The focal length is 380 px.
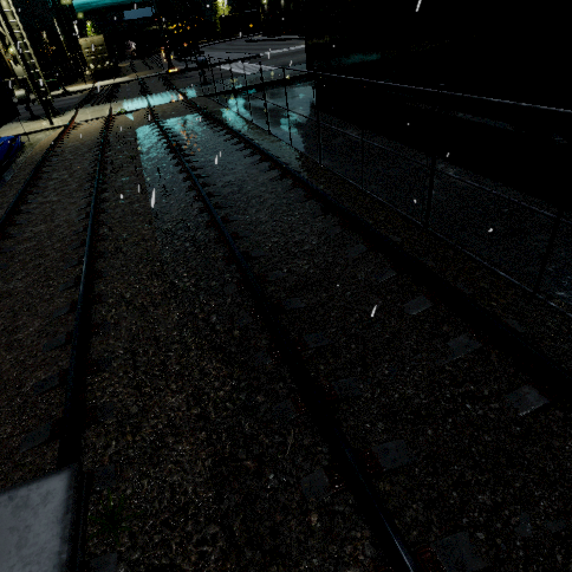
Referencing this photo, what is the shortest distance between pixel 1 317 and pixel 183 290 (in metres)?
2.94

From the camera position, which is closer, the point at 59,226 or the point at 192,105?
the point at 59,226

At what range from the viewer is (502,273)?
5.16 metres

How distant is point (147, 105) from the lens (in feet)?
69.7

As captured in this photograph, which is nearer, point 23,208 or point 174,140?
point 23,208

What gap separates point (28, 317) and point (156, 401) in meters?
2.96

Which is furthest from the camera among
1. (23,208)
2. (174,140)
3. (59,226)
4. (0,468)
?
(174,140)

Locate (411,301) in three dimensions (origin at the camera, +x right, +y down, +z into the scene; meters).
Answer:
(1.54, 0.19, 4.81)

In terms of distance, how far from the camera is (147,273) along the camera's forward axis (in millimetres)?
6237

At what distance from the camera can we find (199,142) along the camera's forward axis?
12.8 m

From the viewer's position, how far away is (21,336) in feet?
16.8

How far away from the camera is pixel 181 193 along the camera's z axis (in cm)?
895

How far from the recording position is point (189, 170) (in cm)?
954

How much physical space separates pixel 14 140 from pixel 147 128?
697 centimetres

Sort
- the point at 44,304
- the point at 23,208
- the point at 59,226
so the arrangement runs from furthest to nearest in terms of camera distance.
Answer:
the point at 23,208
the point at 59,226
the point at 44,304

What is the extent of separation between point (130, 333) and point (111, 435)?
1579 millimetres

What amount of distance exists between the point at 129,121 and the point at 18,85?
32.3 ft

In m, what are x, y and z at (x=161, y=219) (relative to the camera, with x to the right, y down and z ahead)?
(-2.76, -1.47, 8.10)

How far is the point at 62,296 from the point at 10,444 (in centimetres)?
271

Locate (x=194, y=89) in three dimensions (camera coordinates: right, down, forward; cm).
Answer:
(-610, -1292, 2434)

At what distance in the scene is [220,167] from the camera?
10234mm

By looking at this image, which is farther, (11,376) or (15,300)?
(15,300)

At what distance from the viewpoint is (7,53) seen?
67.5 feet
